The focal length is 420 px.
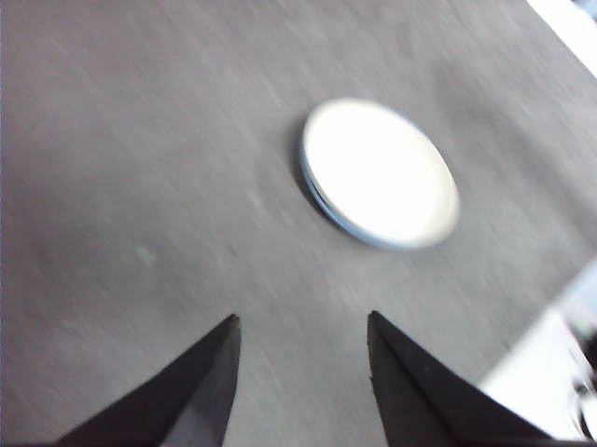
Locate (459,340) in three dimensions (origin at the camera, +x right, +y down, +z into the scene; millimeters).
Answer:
(169, 128, 467)

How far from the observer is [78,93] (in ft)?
1.433

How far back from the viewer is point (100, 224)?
386 millimetres

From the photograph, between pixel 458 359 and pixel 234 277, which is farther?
pixel 458 359

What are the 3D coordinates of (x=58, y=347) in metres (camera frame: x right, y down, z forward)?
(-0.194, 0.097, 0.334)

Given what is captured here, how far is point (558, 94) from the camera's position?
77.1cm

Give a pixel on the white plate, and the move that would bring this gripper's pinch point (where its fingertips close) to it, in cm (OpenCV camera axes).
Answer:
(381, 172), offset (9.4, -9.4, 40.8)

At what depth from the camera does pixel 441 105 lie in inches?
25.23

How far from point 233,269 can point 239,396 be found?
114 mm

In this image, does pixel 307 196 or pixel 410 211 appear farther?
pixel 410 211

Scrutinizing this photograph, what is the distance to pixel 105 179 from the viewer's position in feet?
1.336

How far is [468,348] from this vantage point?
466 millimetres

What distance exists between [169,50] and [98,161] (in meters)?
0.176

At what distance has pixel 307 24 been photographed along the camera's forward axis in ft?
2.020

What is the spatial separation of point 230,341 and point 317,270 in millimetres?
339

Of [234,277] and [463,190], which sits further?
[463,190]

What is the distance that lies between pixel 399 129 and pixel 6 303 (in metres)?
0.466

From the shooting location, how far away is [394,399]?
95 mm
